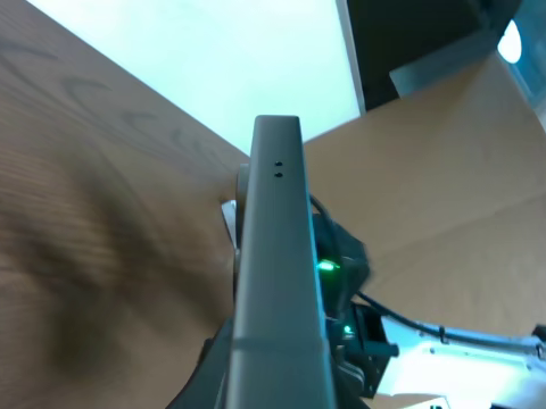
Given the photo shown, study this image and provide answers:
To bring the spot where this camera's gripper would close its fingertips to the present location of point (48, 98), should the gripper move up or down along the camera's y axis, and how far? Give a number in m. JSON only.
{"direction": "up", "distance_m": 0.153}

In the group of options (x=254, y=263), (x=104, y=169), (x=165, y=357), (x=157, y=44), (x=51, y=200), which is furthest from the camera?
(x=157, y=44)

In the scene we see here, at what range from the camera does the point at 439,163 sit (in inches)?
38.81

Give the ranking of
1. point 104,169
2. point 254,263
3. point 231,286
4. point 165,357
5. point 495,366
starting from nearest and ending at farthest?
point 254,263 < point 495,366 < point 165,357 < point 104,169 < point 231,286

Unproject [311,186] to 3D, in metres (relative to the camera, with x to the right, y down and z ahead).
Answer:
(0.112, -0.051, 1.083)

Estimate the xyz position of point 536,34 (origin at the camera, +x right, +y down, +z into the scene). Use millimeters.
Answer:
(1932, -1247, 2649)

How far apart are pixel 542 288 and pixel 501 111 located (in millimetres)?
457

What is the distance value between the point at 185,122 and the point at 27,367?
0.60 meters

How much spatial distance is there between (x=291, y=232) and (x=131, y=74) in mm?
646

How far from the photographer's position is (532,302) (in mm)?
866

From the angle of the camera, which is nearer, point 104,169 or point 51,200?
point 51,200

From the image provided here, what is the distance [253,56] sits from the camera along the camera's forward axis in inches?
28.03

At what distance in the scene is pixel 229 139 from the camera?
1.01 metres

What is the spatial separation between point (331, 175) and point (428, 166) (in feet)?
0.86

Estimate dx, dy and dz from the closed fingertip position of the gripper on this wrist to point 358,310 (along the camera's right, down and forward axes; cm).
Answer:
(8.2, 6.9, 25.9)

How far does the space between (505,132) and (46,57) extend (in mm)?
1014

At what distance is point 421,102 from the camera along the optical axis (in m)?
1.03

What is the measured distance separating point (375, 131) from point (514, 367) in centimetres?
81.8

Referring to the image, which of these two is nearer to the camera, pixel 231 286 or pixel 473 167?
pixel 231 286

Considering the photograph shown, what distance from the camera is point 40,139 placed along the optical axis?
381 millimetres

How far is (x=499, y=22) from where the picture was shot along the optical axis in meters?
0.99

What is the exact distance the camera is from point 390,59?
1031 mm

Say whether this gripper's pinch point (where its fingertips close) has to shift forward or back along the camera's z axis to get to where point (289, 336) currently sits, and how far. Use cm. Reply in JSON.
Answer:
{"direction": "back", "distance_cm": 2.9}

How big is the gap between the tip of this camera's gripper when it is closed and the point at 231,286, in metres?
0.59

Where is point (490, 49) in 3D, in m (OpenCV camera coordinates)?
(0.603, -0.429, 1.003)

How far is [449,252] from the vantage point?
0.94 metres

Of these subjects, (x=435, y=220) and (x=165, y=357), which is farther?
(x=435, y=220)
